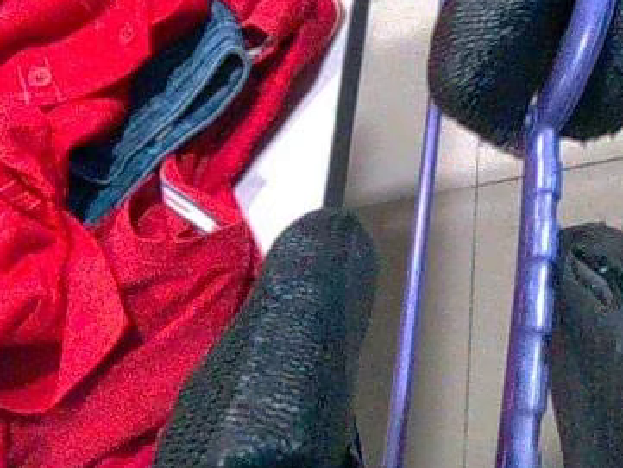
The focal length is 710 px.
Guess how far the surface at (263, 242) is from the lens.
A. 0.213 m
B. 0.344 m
B. 0.344 m
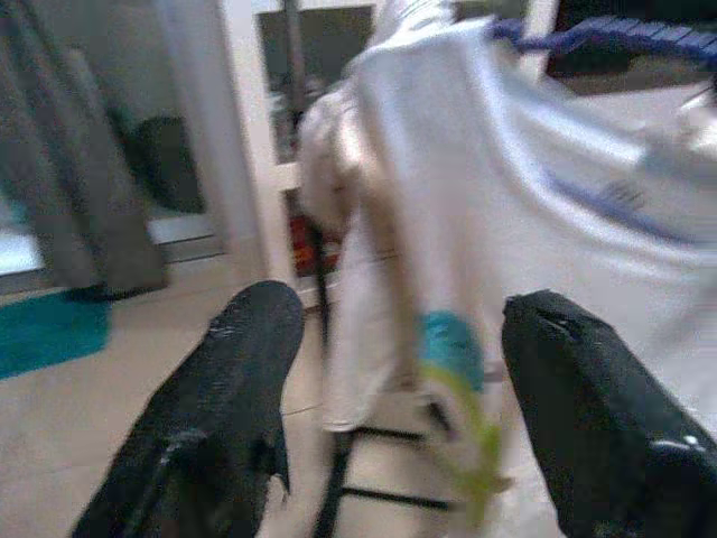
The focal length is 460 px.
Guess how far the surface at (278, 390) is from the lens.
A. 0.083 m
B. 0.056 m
A. 0.083 m
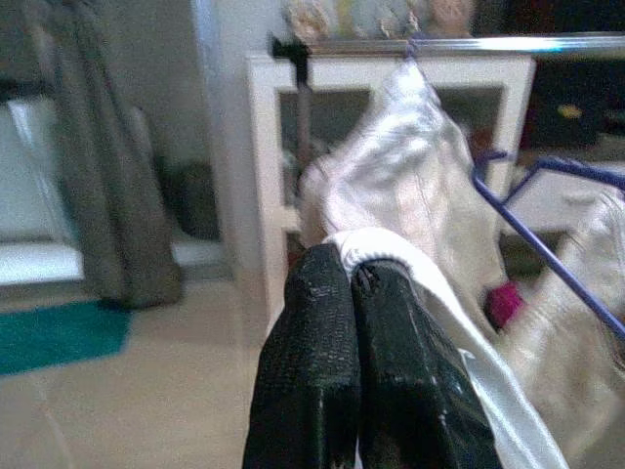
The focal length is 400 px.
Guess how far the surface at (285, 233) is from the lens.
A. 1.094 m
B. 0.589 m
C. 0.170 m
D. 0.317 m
A. 1.094 m
